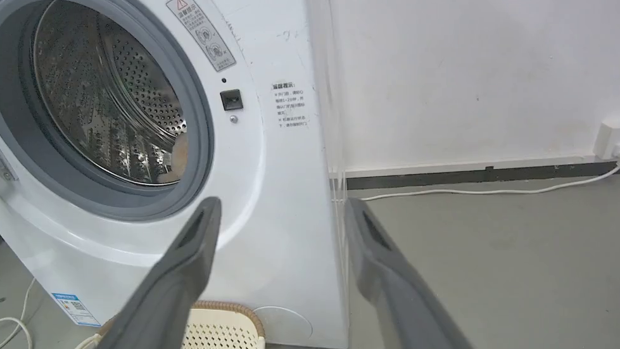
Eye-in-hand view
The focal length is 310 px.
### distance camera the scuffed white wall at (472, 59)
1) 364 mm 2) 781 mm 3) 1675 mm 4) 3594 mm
2)

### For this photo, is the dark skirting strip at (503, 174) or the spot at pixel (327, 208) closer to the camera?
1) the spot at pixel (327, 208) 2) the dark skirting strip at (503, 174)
1)

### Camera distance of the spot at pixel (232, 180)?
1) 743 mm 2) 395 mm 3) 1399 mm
2)

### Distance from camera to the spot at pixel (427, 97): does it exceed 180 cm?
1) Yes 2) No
2)

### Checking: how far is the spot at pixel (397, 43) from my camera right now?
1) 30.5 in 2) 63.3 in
1)

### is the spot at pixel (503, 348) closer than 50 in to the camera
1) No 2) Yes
2)

